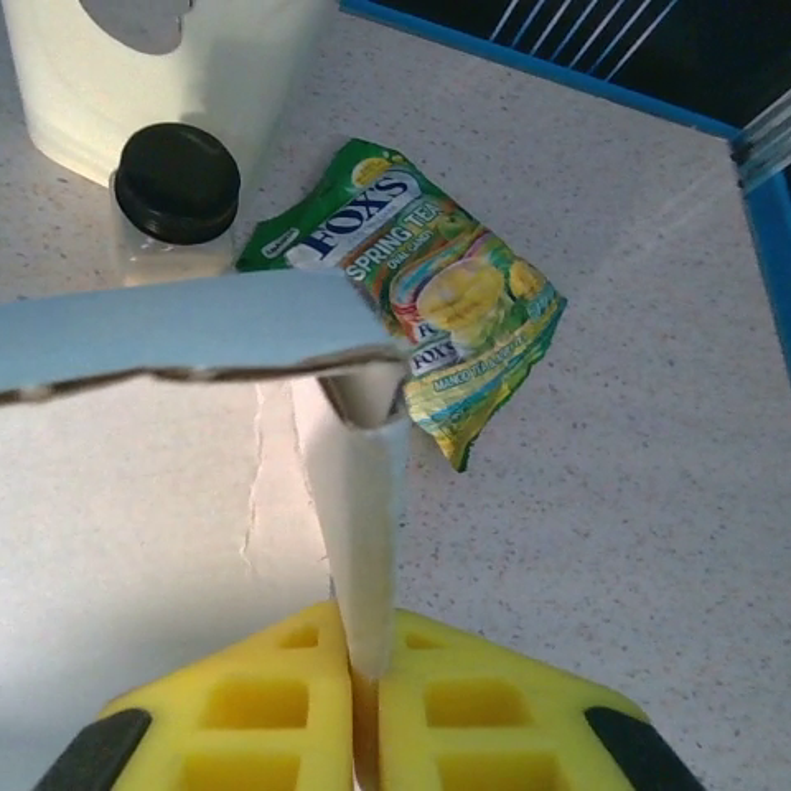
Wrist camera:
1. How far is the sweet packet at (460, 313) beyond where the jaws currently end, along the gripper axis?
245 mm.
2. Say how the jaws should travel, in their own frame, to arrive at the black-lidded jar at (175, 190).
Left by 64 mm, up by 40 mm, forward by 162 mm.
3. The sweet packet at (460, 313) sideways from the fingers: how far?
Right by 51 mm.
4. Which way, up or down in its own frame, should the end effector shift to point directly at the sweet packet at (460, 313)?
Down.
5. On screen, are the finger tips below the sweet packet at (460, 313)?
Yes.
